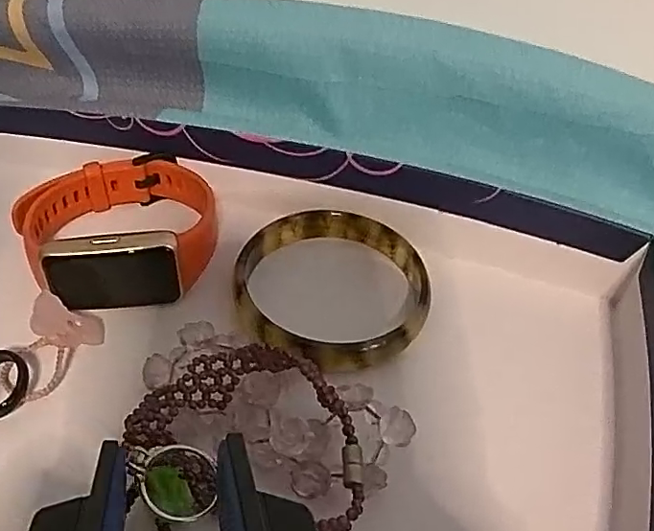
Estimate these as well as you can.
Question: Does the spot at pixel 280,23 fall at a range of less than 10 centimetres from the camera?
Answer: no

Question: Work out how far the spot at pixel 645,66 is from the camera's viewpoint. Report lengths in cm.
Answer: around 23.5 centimetres

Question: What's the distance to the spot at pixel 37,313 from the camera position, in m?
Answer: around 0.159 metres

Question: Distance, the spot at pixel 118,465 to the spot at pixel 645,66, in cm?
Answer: around 26.8 centimetres

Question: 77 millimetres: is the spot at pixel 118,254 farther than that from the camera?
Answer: yes

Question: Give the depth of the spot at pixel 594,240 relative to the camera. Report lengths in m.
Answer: around 0.183 metres

